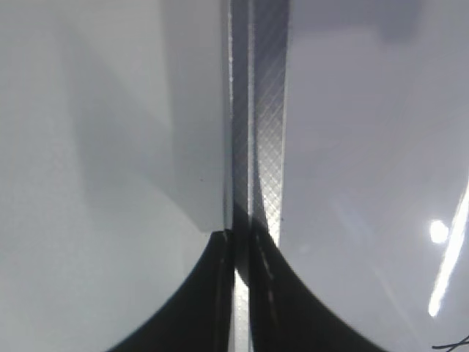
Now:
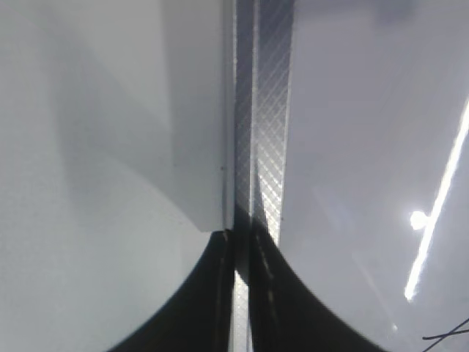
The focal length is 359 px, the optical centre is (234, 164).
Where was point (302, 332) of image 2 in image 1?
on the gripper
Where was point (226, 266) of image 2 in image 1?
on the gripper
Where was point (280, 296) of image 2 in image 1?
on the gripper
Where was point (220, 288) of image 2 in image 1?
on the gripper
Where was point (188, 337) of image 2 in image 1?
on the gripper
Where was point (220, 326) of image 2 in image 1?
on the gripper
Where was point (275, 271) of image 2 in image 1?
on the gripper
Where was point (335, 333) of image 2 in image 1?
on the gripper
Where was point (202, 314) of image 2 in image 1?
on the gripper
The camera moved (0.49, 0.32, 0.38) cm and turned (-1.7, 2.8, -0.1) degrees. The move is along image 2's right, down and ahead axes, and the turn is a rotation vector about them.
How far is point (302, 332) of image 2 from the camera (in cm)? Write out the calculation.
Match in image 1: it moves with the camera, so can't triangulate
Depth ~ 6.7 cm
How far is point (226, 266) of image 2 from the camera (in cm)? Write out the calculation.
Match in image 1: it moves with the camera, so can't triangulate
Depth ~ 9.4 cm
